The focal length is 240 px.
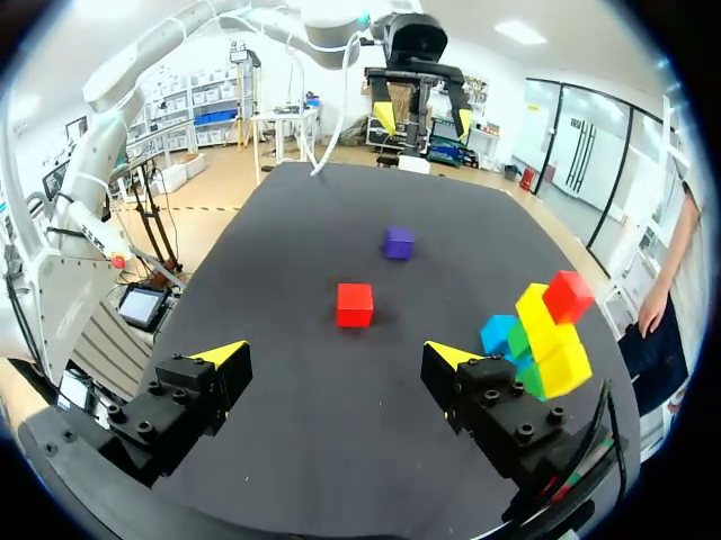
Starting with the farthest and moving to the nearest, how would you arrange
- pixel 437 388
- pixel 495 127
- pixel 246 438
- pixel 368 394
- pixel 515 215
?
pixel 495 127, pixel 515 215, pixel 368 394, pixel 246 438, pixel 437 388

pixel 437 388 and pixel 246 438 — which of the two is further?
pixel 246 438

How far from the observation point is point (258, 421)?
0.468ft

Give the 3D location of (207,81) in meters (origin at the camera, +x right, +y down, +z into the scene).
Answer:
(-2.424, -3.202, 2.752)

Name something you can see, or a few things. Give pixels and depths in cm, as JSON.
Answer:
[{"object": "loose red cube", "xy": [354, 304], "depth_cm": 20.5}]

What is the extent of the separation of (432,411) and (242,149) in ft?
13.908

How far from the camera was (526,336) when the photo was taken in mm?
150

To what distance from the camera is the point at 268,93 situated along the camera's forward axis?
10.591 feet

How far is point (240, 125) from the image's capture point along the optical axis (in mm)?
3324

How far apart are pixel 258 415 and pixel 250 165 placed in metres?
3.149

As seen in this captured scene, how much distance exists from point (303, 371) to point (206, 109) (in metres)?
5.021

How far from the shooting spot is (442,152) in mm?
3501

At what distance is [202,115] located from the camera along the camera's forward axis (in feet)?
10.581

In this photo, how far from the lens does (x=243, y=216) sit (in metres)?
0.357

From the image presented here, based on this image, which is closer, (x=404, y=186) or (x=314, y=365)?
(x=314, y=365)

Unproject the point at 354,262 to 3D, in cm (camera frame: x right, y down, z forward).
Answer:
(1.1, 0.0, 29.2)

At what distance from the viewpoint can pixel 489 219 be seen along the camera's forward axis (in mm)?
423

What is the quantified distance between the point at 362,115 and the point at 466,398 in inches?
167.53
